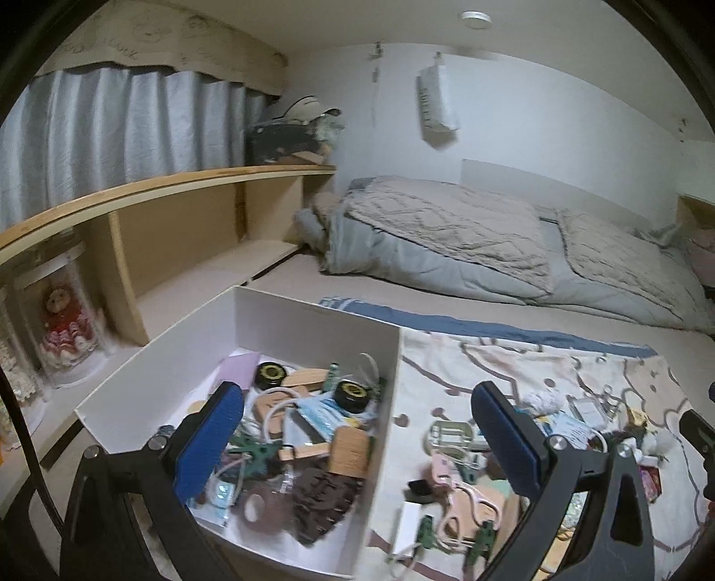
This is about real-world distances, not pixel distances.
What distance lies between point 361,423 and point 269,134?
3.525 feet

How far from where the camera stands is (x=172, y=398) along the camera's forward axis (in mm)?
281

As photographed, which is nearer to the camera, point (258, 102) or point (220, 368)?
point (220, 368)

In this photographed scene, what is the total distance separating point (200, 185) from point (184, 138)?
383 mm

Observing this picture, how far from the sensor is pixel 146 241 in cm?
55.8

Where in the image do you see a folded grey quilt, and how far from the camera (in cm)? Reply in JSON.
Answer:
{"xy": [447, 233], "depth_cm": 75.9}

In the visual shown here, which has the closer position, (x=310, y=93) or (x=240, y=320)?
(x=240, y=320)

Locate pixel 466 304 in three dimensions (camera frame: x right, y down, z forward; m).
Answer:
(0.301, -0.006, 0.701)

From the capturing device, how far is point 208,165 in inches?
30.71

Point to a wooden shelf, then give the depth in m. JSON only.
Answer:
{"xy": [178, 223], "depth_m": 0.659}

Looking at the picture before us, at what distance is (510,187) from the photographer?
3.106 ft

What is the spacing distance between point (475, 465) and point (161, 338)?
39.8 cm

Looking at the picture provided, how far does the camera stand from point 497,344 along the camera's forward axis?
0.47 metres

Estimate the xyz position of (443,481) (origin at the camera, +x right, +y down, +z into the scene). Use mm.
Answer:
(91, 180, 233)

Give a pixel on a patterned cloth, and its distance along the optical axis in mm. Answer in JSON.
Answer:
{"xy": [447, 357], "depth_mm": 461}

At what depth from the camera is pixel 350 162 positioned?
43.48 inches

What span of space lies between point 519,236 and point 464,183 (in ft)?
1.30

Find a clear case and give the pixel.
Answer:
[62, 321]

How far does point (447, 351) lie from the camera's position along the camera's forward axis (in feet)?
1.55

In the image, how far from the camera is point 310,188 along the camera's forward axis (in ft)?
3.83

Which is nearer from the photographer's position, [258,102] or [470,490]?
[470,490]

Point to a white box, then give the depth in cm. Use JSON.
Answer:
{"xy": [250, 321], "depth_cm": 40.8}
